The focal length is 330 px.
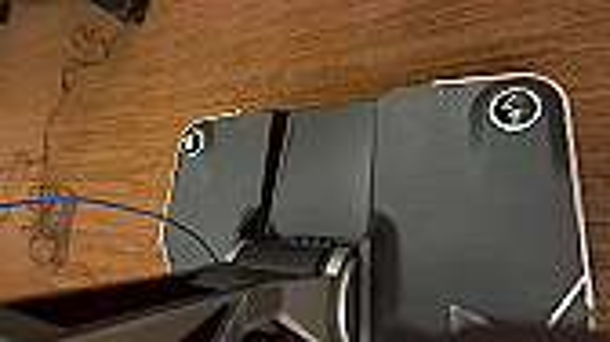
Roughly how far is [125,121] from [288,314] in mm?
1054

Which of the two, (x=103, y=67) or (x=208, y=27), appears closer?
(x=208, y=27)

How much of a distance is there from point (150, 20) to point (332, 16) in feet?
2.365

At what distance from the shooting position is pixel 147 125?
3.541 ft

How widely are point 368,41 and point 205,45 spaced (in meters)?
0.535

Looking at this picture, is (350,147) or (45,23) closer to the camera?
(350,147)

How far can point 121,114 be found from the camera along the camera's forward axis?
1.144 m

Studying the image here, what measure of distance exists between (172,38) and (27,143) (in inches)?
34.87

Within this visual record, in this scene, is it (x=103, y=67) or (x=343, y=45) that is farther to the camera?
(x=103, y=67)

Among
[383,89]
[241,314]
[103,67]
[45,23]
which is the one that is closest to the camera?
[241,314]

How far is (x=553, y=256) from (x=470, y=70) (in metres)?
0.359

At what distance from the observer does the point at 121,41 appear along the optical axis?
120.8 centimetres

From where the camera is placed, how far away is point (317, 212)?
52.8cm

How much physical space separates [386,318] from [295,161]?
28.9 centimetres

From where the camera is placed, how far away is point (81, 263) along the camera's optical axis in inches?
45.68

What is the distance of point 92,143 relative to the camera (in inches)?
47.59

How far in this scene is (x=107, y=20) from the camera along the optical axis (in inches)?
49.07

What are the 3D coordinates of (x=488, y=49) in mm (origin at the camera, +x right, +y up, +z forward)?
(324, 215, 577)

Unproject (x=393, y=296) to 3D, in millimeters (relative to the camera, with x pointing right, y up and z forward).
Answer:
(113, -158, 413)

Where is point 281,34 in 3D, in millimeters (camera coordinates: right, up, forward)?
(-62, 367, 881)

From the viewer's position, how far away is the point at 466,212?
0.411 m

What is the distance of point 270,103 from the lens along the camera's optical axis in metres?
0.869

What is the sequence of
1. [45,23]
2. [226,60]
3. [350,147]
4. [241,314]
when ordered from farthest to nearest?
[45,23]
[226,60]
[350,147]
[241,314]
